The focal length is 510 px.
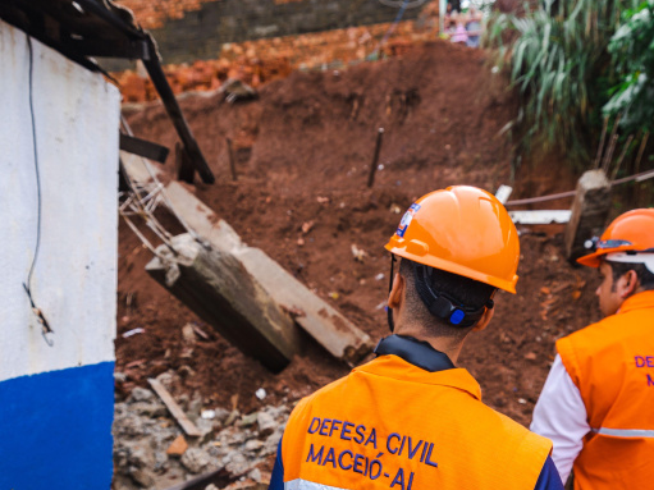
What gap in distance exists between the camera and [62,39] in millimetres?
3176

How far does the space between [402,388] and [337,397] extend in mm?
184

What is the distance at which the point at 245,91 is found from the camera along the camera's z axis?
10.3 meters

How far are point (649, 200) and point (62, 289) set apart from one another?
593 centimetres

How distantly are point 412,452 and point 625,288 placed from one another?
161 centimetres

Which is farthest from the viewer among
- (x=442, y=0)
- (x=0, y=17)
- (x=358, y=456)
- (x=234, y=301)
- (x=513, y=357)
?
(x=442, y=0)

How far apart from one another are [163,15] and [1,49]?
1332 cm

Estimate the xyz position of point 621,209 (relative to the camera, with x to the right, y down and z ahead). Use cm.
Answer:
(348, -42, 579)

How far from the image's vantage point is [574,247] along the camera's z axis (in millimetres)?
5159

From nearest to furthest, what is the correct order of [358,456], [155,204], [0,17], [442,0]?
[358,456]
[0,17]
[155,204]
[442,0]

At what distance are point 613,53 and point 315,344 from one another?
4828mm

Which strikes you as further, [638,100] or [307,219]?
[307,219]

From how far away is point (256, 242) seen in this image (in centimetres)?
612

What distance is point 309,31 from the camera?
12443 mm

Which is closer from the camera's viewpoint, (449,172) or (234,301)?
(234,301)

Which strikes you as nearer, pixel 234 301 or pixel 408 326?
pixel 408 326

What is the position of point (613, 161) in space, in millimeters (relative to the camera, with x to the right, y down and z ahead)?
(3570, -1032, 6163)

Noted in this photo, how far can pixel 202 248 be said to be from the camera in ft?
11.2

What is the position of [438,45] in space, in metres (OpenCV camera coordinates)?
(1.97, -3.46, 9.15)

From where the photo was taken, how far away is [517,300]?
16.9 ft

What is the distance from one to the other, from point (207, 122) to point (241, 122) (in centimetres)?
77

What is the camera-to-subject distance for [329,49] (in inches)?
475

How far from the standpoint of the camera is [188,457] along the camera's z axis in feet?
12.0
